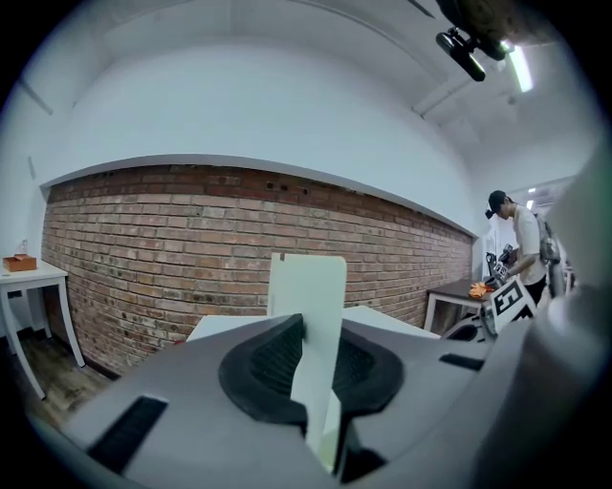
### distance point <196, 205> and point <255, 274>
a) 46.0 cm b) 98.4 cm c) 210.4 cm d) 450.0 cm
a)

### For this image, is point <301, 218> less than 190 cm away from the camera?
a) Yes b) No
a)

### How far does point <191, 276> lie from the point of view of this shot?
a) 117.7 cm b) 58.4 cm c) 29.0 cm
b)

